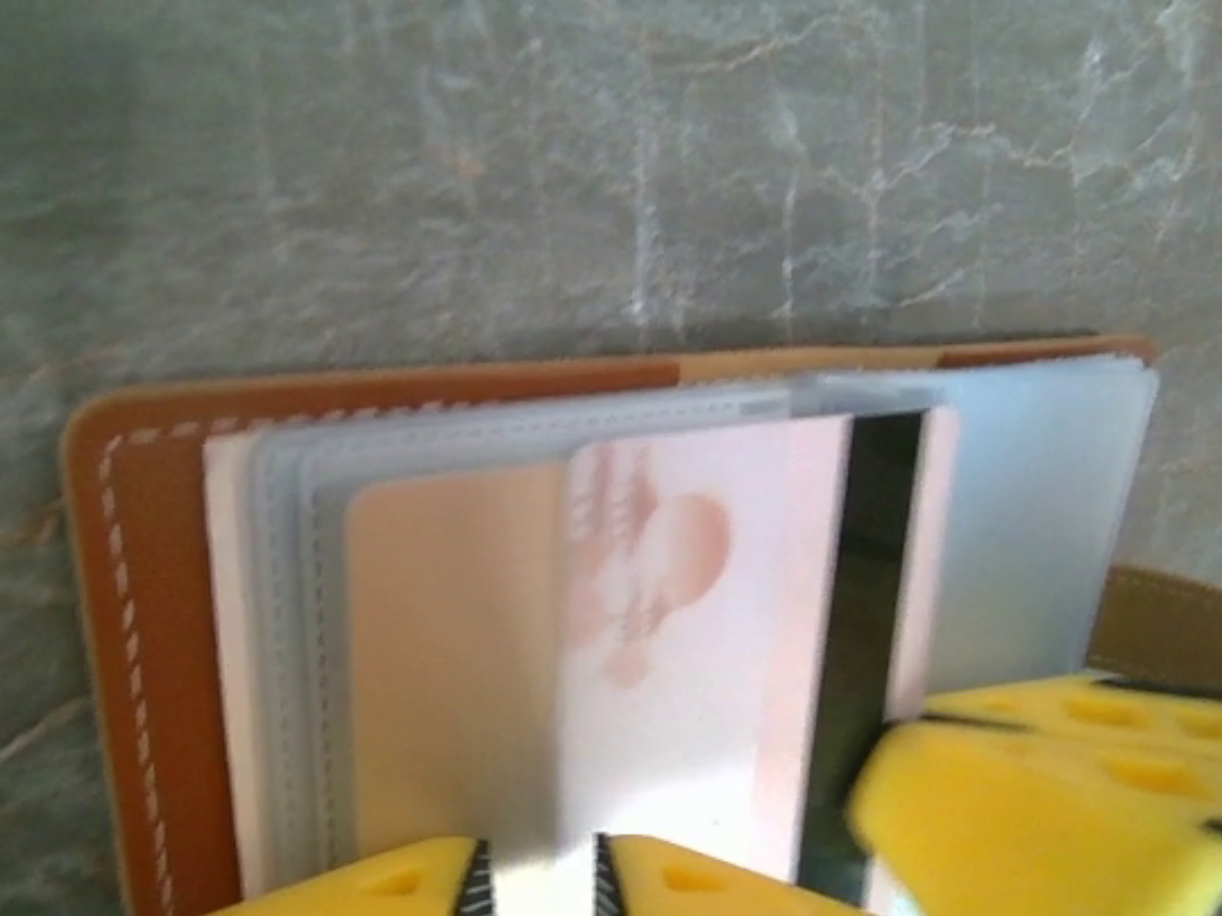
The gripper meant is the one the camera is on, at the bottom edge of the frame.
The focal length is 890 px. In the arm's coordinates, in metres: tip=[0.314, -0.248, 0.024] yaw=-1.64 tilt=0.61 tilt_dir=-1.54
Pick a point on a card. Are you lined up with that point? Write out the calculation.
Card: at (581, 656)
Spot straight below the gripper: (525, 863)
Error right in the image ≈ 0.007 m
Error up in the image ≈ 0.023 m
Image right, in the arm's axes = (cos(yaw), sin(yaw)) = (cos(-1.64), sin(-1.64)) = (-0.069, -0.998)
Image up, in the arm's axes = (-sin(yaw), cos(yaw)) = (0.998, -0.069)
Move = error right · image right + error up · image up = 0.007 · (-0.069, -0.998) + 0.023 · (0.998, -0.069) = (0.022, -0.009) m
Goal = tip + move = (0.314, -0.248) + (0.022, -0.009) = (0.336, -0.257) m
Distance to move = √(0.022² + (-0.009)²) = 0.024 m
Lined up (within 0.02 m)? 0.024 ≥ 0.02, so no
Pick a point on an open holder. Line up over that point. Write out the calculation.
Open holder: at (130, 633)
Spot straight below the gripper: (525, 863)
Error right in the image ≈ -0.031 m
Error up in the image ≈ 0.034 m
Image right, in the arm's axes = (cos(yaw), sin(yaw)) = (cos(-1.64), sin(-1.64)) = (-0.069, -0.998)
Image up, in the arm's axes = (-sin(yaw), cos(yaw)) = (0.998, -0.069)
Move = error right · image right + error up · image up = -0.031 · (-0.069, -0.998) + 0.034 · (0.998, -0.069) = (0.036, 0.029) m
Goal = tip + move = (0.314, -0.248) + (0.036, 0.029) = (0.350, -0.219) m
Distance to move = √(0.036² + 0.029²) = 0.046 m
Lined up before the move (within 0.02 m)? 0.046 ≥ 0.02, so no
